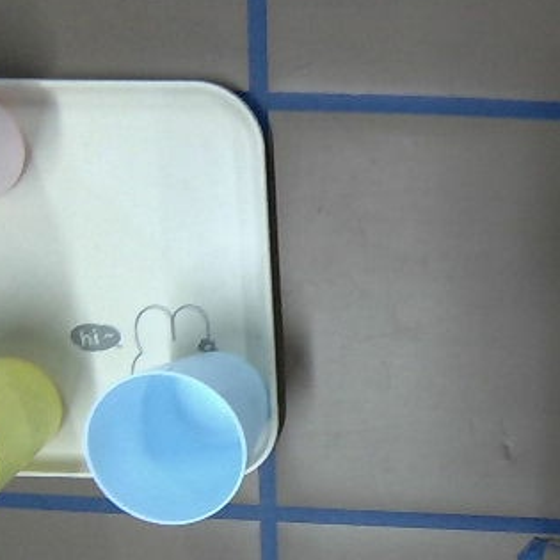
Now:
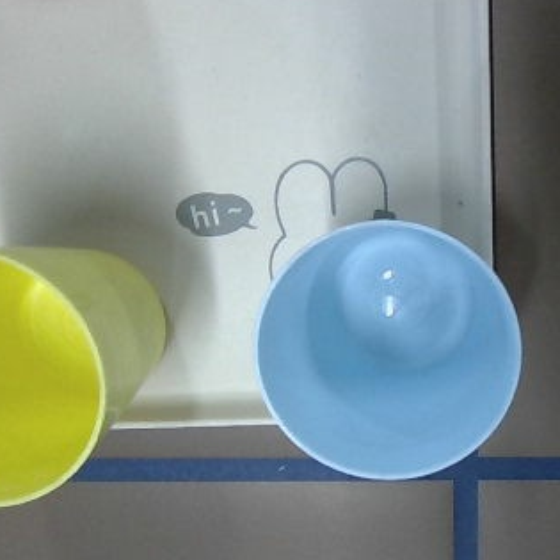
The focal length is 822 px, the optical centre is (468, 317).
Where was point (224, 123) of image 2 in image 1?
[102, 280]
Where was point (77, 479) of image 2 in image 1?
[4, 509]
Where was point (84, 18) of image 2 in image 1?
[11, 212]
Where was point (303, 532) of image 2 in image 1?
[156, 553]
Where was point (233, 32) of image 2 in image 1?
[107, 223]
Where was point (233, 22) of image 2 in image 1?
[107, 216]
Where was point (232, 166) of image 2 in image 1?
[107, 307]
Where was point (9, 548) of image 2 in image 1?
out of view
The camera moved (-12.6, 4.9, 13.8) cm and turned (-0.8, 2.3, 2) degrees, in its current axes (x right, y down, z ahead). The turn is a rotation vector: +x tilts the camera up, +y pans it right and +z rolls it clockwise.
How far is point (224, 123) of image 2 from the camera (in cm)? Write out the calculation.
In image 1: (102, 280)
Lens distortion: small
Without the rotation = (102, 280) rotated by (0.8, -2.3, -2) degrees = (60, 281)
Shift in x = 60 - 224 = -164 px
Pixels from centre = 60 - 468 = -408 px
Depth = (focal length · move right - pixels from centre · move ahead) / shift = (822 · (-12.6) - (-408) · 13.8) / (-164) = (-10357.2 - (-5630.4)) / (-164) = -4726.8 / (-164) = 28.8 cm
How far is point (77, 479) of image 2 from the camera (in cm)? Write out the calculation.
In image 1: (4, 509)
Lens distortion: small
Without the rotation = (4, 509) rotated by (0.8, -2.3, -2) degrees = (-32, 518)
Shift in x = -32 - 77 = -109 px
Pixels from centre = -32 - 468 = -500 px
Depth = (focal length · move right - pixels from centre · move ahead) / shift = (822 · (-12.6) - (-500) · 13.8) / (-109) = (-10357.2 - (-6900)) / (-109) = -3457.2 / (-109) = 31.7 cm
